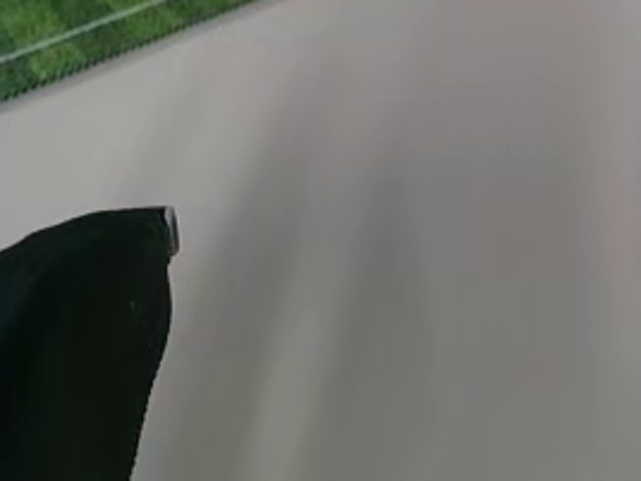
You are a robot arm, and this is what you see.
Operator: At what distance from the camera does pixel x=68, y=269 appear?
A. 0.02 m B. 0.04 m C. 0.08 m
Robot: C. 0.08 m
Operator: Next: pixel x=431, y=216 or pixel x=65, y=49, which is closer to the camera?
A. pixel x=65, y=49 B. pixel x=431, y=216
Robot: B. pixel x=431, y=216
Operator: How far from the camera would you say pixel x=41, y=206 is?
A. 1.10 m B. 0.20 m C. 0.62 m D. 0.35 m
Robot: B. 0.20 m
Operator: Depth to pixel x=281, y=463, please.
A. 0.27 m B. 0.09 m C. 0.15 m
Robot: C. 0.15 m
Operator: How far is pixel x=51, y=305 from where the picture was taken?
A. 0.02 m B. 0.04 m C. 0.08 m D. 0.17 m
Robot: C. 0.08 m
